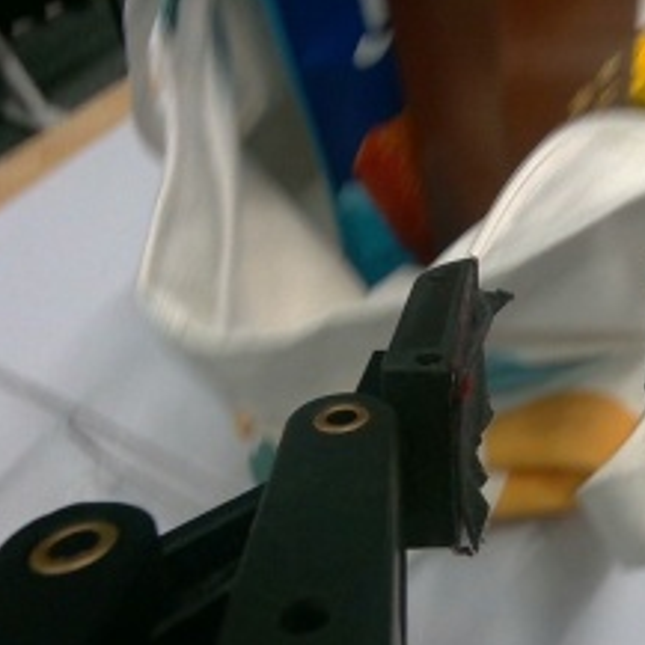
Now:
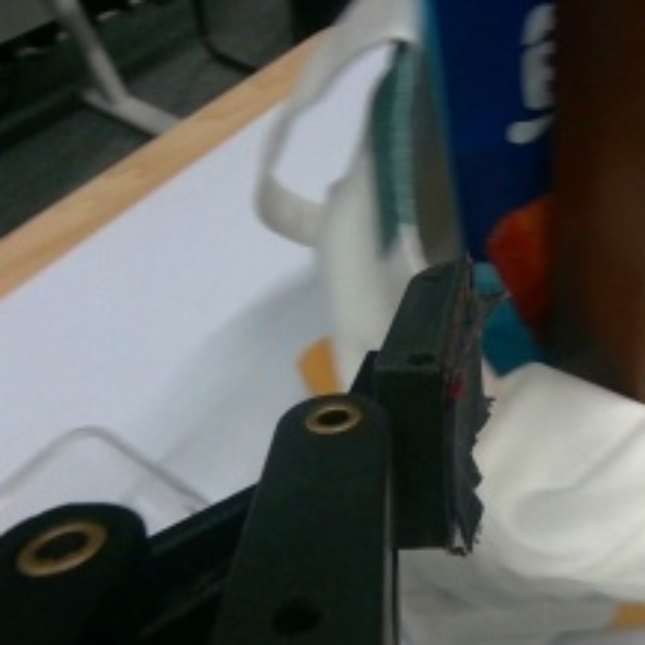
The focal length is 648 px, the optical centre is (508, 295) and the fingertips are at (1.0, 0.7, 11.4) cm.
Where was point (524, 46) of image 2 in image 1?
out of view
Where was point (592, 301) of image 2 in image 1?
[457, 214]
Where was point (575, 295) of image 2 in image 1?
[444, 212]
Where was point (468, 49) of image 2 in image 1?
out of view
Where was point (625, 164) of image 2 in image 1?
[470, 85]
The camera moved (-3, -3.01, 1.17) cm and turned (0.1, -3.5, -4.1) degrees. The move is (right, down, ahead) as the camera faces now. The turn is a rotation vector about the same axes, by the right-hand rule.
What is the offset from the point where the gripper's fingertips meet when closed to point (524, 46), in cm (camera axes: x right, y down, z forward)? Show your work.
Match in image 1: out of view, so can't triangulate
Depth by eye ≈ 17.4 cm
Right of the camera = (x - centre x) * depth / focal length = (524 - 508) * 17.4 / 648 = 0.4 cm
Down from the camera = (y - centre y) * depth / focal length = (46 - 295) * 17.4 / 648 = -6.7 cm
From the fingertips = (right, down, depth) - fingertips = (0.4, -6.7, 17.4) - (1.0, 0.7, 11.4) = (-0.6, -7.4, 6.0) cm
Between the fingers? no
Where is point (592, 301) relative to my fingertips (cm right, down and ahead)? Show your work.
Match in image 1: (457, 214)
Lens distortion: small
Corrected for the turn = (457, 214) rotated by (-0.1, 3.5, 4.1) degrees = (503, 213)
Parallax in x = 503 - 592 = -89 px
Pixels from centre = 503 - 508 = -5 px
Depth = (focal length * move right - pixels from centre * move ahead) / parallax = (648 * (-3) - (-5) * 1.17) / (-89) = (-1944 - (-5.85)) / (-89) = -1938.15 / (-89) = 21.8 cm
Right of the camera = (x - centre x) * depth / focal length = (592 - 508) * 21.8 / 648 = 2.8 cm
Down from the camera = (y - centre y) * depth / focal length = (301 - 295) * 21.8 / 648 = 0.2 cm
From the fingertips = (right, down, depth) - fingertips = (2.8, 0.2, 21.8) - (1.0, 0.7, 11.4) = (1.8, -0.5, 10.4) cm
Between the fingers? no
